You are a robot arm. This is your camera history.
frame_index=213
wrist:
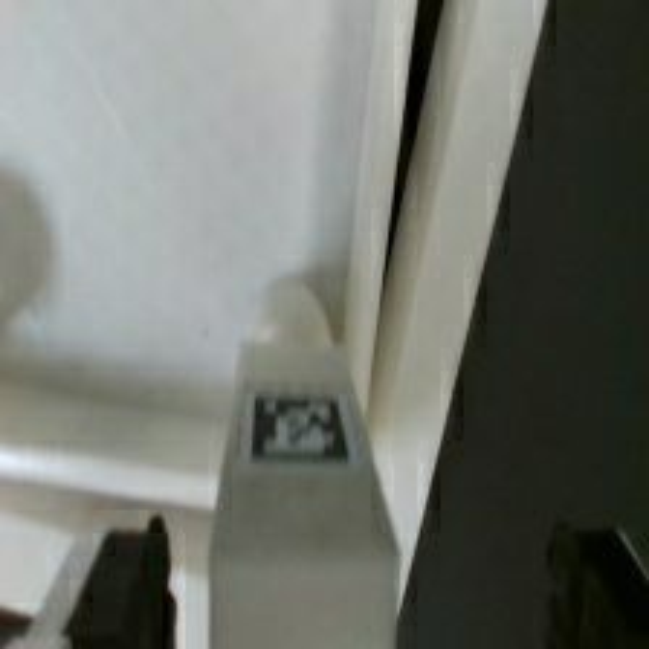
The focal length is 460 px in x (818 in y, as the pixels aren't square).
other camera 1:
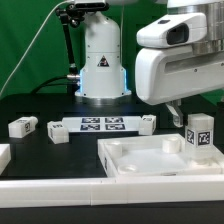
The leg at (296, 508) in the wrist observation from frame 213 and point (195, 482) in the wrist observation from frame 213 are 7.6 cm apart.
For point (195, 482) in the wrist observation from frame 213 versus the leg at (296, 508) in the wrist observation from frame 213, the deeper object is point (195, 482) in the wrist observation from frame 213.
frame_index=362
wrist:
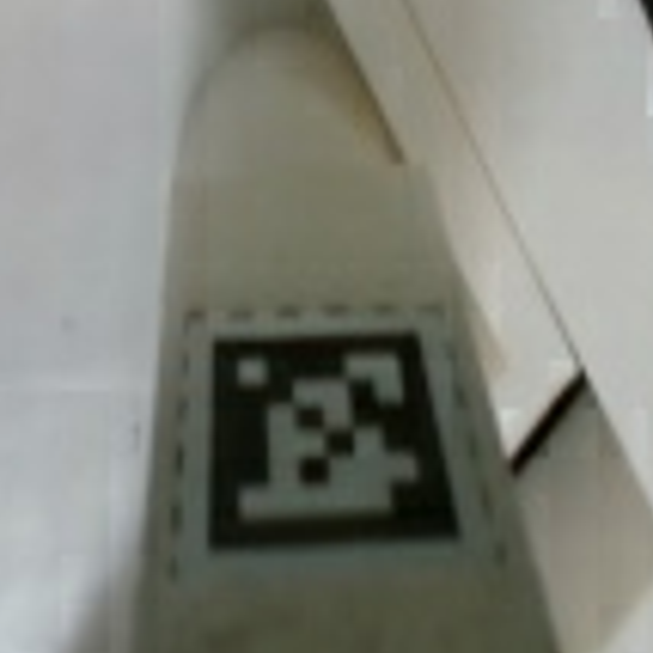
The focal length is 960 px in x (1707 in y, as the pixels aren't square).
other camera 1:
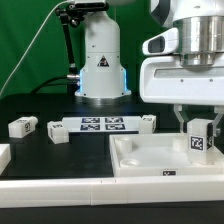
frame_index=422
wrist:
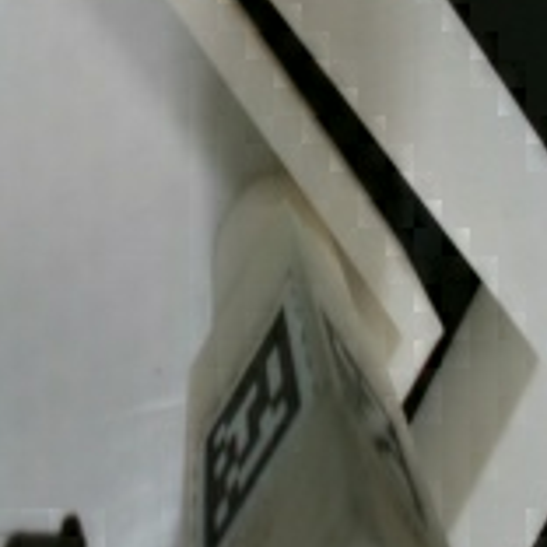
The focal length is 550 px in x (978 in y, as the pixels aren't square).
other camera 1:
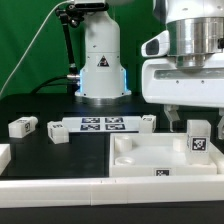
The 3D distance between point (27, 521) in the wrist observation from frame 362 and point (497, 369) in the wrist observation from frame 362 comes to 7.6 cm.
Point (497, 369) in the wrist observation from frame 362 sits 12.6 cm from the camera.
